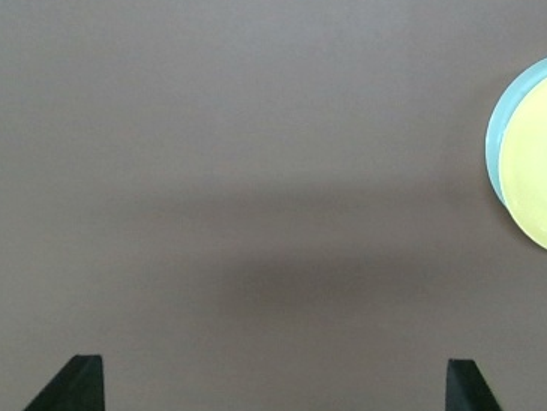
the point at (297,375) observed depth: 60.6 cm
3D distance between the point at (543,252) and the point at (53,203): 48.1 cm
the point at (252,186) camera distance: 56.1 cm
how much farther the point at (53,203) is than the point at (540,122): 8.0 cm
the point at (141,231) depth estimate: 58.2 cm
